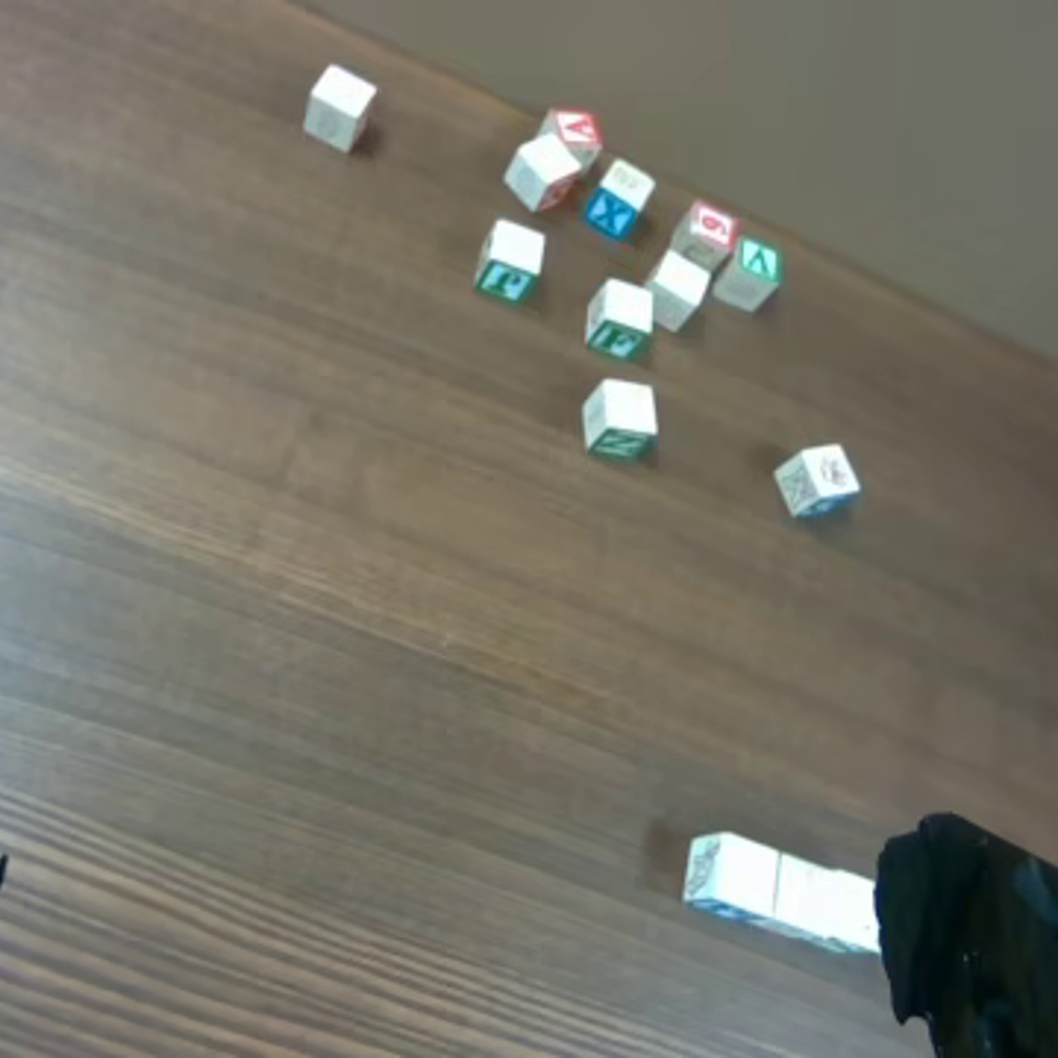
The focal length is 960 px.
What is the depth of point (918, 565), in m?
0.583
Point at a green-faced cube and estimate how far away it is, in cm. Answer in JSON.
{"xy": [618, 321], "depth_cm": 55.1}
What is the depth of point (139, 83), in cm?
55.2
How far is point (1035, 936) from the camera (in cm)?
7.7
